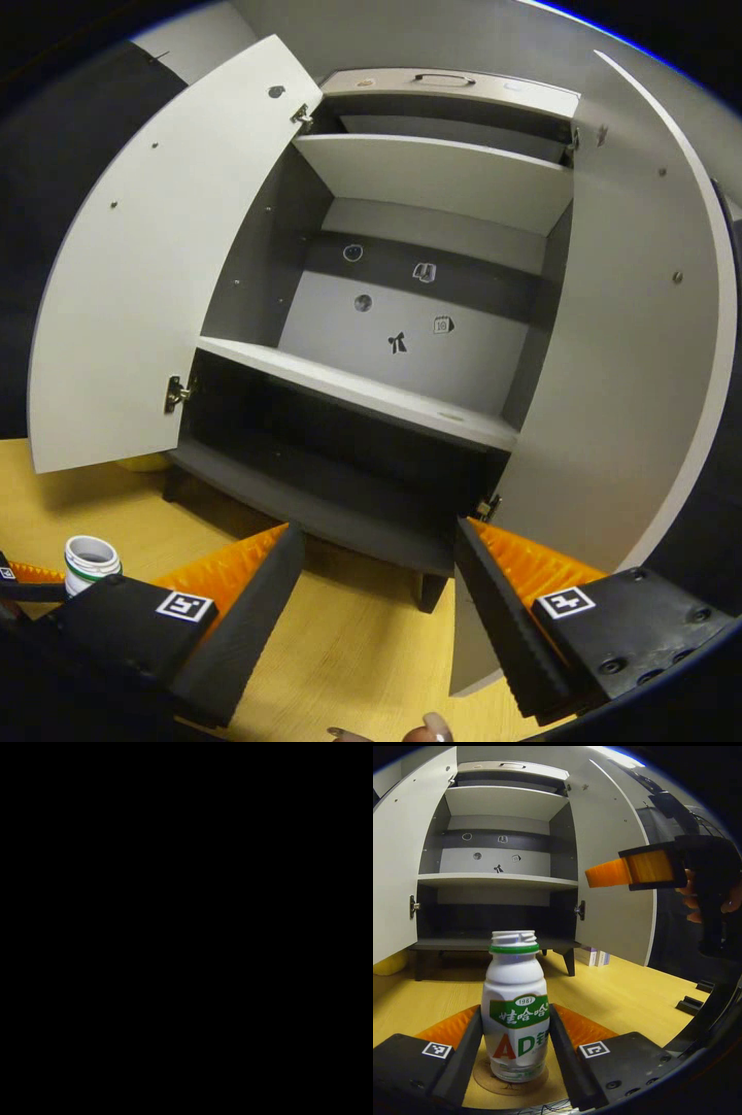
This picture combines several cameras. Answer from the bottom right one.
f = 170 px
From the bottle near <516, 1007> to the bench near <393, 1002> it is 36.4 cm.
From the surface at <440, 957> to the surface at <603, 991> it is 60.4 cm.
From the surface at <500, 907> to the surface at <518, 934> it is 57.0 cm.
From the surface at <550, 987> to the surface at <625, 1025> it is 23.6 cm.
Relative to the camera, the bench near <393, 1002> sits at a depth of 19.0 cm.
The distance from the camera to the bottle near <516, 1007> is 9.8 cm.
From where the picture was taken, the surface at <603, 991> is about 43.1 cm away.
